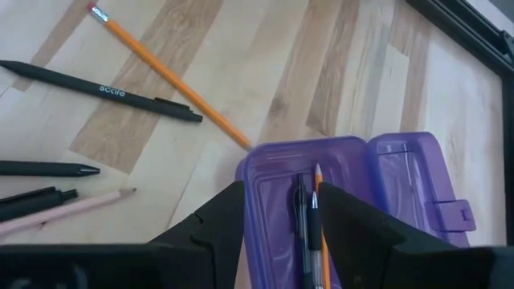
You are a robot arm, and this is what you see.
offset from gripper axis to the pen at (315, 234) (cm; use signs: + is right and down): (4.3, 10.7)
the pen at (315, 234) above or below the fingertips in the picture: below
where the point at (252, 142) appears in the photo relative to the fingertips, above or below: above
